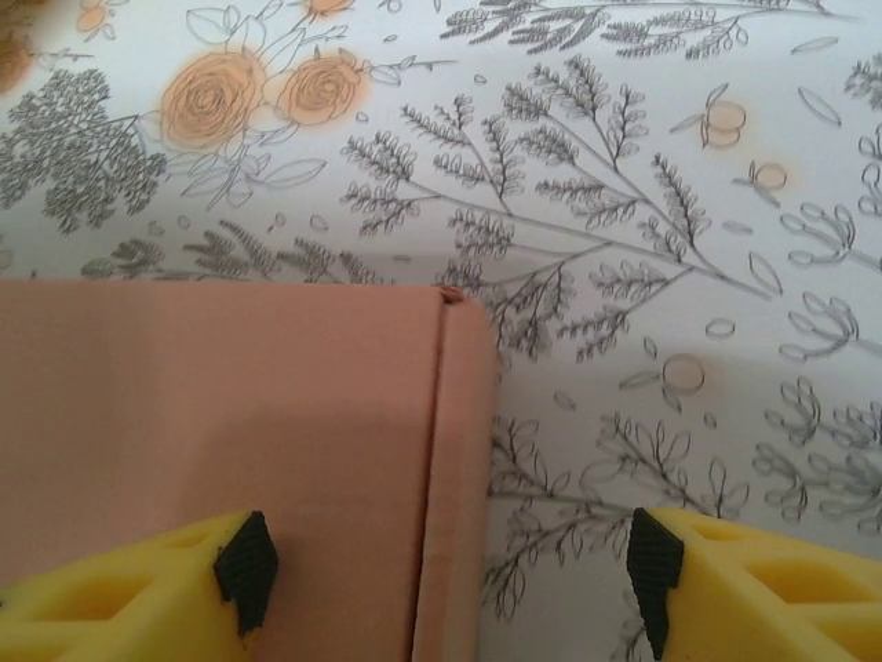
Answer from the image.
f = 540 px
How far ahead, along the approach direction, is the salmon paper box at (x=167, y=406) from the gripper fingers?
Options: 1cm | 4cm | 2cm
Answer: 2cm
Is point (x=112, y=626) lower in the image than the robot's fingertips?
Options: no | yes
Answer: yes
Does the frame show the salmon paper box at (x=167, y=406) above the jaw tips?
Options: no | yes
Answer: yes
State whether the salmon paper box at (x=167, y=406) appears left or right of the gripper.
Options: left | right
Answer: left
